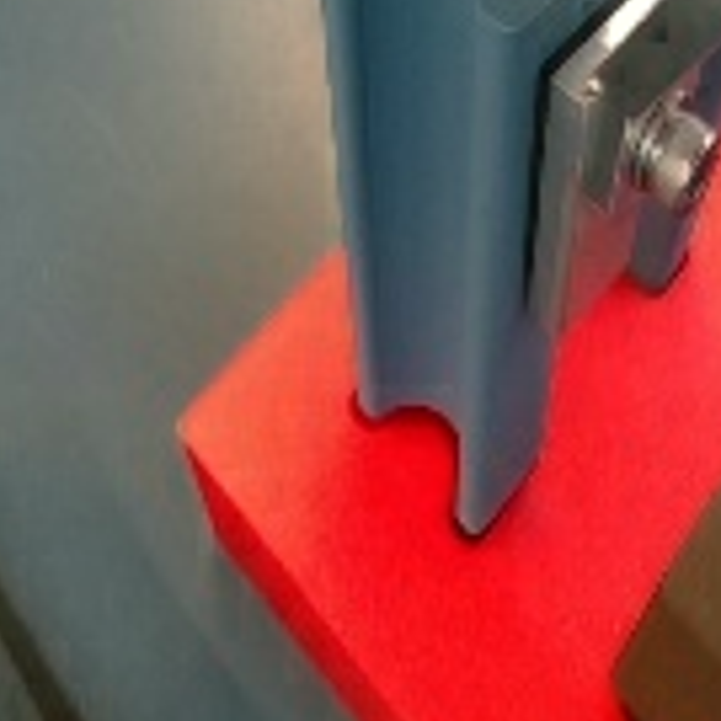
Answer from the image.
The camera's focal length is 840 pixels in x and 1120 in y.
### From the camera's viewpoint, is the surface at column 72, row 45 closer in than the surface at column 494, row 424? Format: JSON
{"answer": false}

### Which is more close to camera, the surface at column 232, row 50 or the surface at column 686, row 520? Format: JSON
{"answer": "surface at column 686, row 520"}

### What's the z-distance of the surface at column 413, row 232 from the camera in inches? Format: JSON
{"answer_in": 6.0}

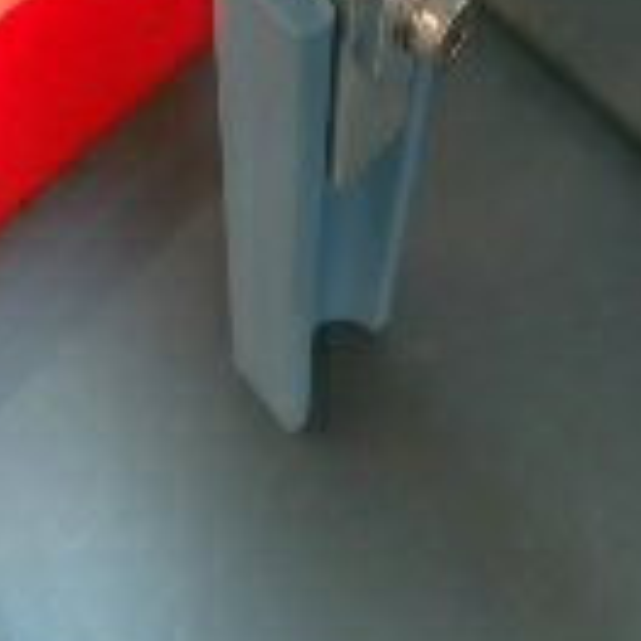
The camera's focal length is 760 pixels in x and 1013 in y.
### Which is more close to camera, the surface at column 386, row 80 or the surface at column 250, row 512? Format: JSON
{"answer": "surface at column 386, row 80"}

### What's the z-distance of the surface at column 434, row 410 from the camera in inches? Format: JSON
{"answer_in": 7.9}

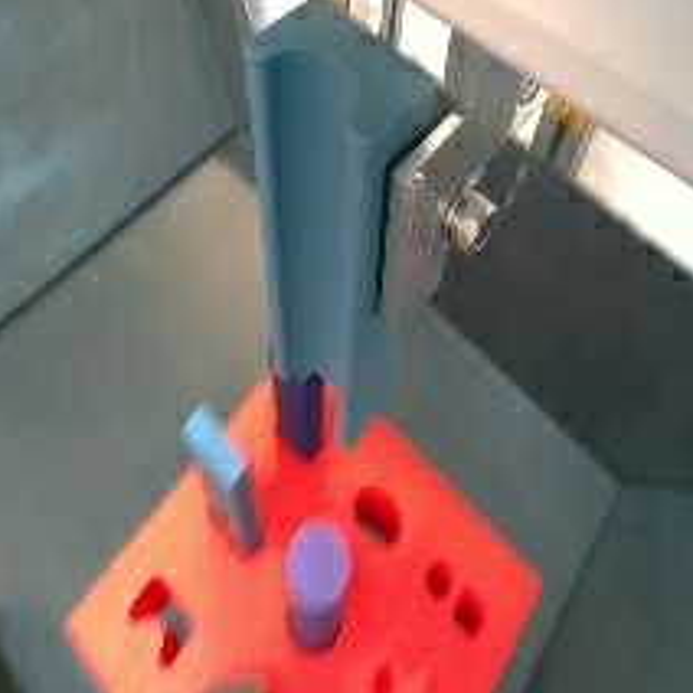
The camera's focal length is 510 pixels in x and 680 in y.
### Which is more close to camera, the surface at column 475, row 661 or the surface at column 119, row 223? Format: JSON
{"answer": "surface at column 475, row 661"}

### What's the z-distance of the surface at column 236, row 158 from the camera in inches? Format: JSON
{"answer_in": 22.9}

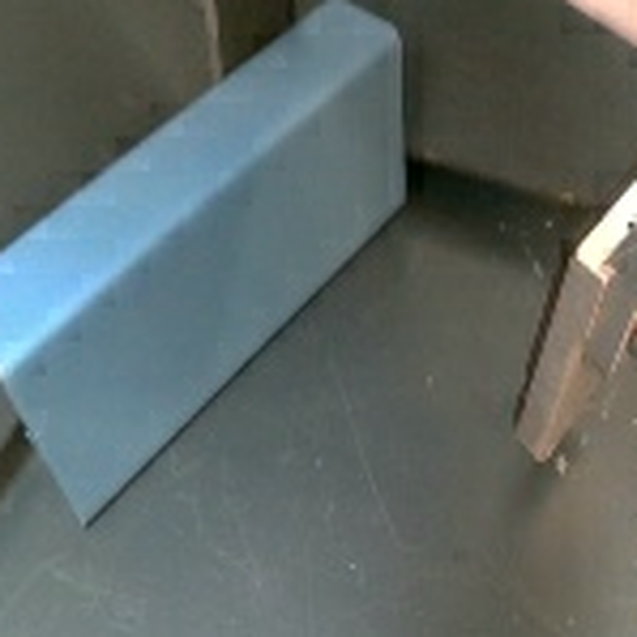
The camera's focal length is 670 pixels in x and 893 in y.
### Which is more close to camera, the surface at column 254, row 185 or the surface at column 382, row 275? Format: JSON
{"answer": "surface at column 254, row 185"}

### What's the z-distance of the surface at column 194, row 109 from the camera in inches? Format: JSON
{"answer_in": 5.7}

